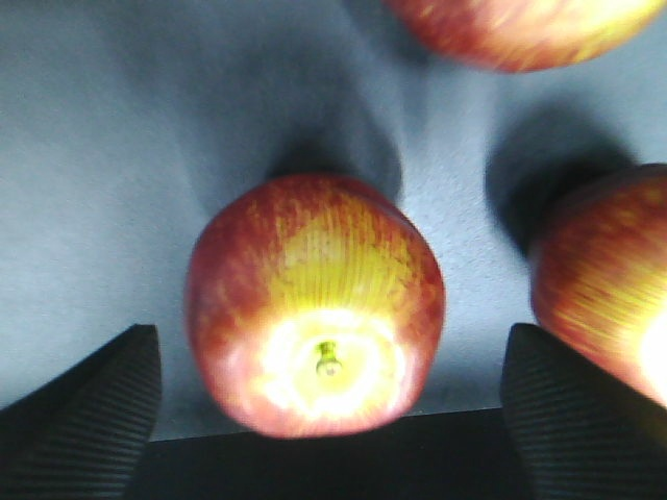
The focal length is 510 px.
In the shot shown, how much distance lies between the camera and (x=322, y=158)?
19.2 centimetres

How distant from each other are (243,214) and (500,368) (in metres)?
0.145

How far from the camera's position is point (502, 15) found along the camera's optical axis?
11.3 cm

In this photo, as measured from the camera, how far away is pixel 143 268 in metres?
0.210

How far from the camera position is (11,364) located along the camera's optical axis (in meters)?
0.231

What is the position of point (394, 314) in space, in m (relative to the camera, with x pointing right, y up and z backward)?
(0.014, -0.020, -0.133)

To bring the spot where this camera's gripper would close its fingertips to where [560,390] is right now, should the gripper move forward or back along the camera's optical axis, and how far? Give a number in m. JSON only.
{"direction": "back", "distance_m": 0.024}

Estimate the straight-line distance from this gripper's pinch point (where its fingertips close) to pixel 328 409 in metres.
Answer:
0.025

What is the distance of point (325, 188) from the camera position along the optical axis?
0.145 m

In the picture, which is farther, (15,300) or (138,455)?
(15,300)

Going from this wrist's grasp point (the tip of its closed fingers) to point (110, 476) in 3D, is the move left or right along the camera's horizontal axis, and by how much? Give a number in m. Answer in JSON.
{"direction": "left", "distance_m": 0.042}

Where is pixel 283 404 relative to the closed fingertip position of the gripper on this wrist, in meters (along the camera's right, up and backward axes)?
(-0.015, -0.014, -0.016)

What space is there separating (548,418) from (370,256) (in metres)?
0.054

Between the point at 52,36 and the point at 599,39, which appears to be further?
the point at 52,36

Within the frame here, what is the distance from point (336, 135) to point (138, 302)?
0.109 metres

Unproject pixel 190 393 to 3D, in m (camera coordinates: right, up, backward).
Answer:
(-0.068, -0.071, -0.236)

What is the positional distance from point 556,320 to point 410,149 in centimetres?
7.6

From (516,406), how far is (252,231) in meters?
0.076

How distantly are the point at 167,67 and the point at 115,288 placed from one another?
0.093 m

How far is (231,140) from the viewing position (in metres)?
0.189

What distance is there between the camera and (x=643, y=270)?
0.463 ft

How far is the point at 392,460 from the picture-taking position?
0.226 m

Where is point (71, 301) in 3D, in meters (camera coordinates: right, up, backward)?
(-0.112, -0.027, -0.217)

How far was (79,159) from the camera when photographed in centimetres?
19.3

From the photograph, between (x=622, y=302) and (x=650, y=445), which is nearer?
(x=650, y=445)

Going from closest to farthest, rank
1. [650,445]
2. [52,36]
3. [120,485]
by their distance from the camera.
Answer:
[650,445], [120,485], [52,36]

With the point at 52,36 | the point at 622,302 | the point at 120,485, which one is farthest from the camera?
the point at 52,36
